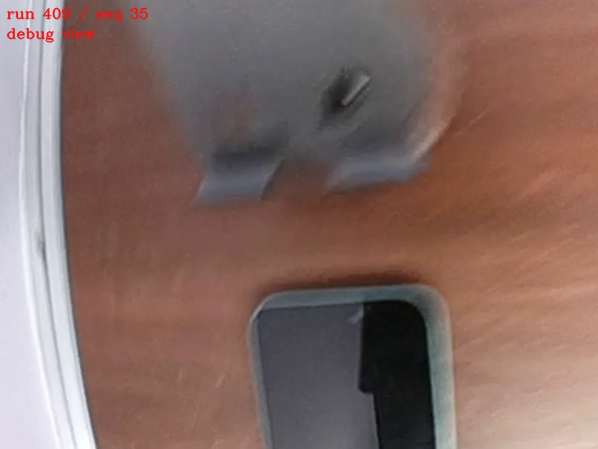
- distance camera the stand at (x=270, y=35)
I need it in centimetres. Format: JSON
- {"value_cm": 21.8}
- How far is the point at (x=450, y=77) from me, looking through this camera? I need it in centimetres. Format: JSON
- {"value_cm": 19.9}
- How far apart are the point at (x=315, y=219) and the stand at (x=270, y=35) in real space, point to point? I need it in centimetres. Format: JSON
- {"value_cm": 7.6}
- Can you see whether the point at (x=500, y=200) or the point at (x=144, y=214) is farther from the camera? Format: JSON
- {"value": "point at (x=144, y=214)"}
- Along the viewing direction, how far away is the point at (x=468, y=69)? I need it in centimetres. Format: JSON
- {"value_cm": 19.8}
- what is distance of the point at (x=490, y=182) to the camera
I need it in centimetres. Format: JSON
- {"value_cm": 19.5}
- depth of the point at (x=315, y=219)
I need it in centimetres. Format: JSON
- {"value_cm": 21.3}
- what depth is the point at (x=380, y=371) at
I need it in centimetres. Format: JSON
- {"value_cm": 19.8}
